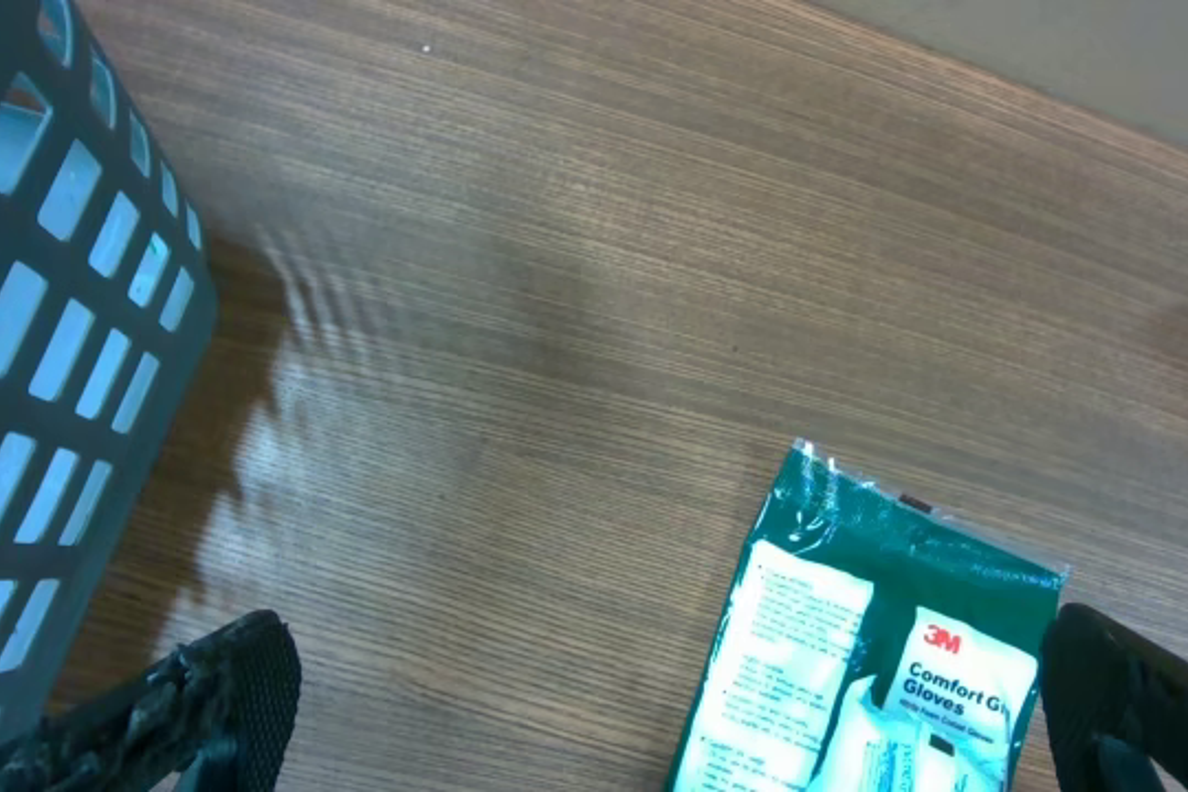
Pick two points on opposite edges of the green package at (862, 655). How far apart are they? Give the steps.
Real size ≈ 13.3 cm
Edges: (725, 611), (1030, 711)
Size in the image = sqrt((1030 - 725)^2 + (711 - 611)^2) = 321 px
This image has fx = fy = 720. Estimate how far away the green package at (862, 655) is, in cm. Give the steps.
Depth = focal length * real size / size in the image = 720 * 13.3 / 321 = 29.8 cm
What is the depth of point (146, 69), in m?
0.32
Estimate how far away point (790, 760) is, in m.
0.27
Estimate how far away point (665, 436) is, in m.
0.31
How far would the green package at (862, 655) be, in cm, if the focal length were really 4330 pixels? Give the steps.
Depth = focal length * real size / size in the image = 4330 * 13.3 / 321 = 179.4 cm
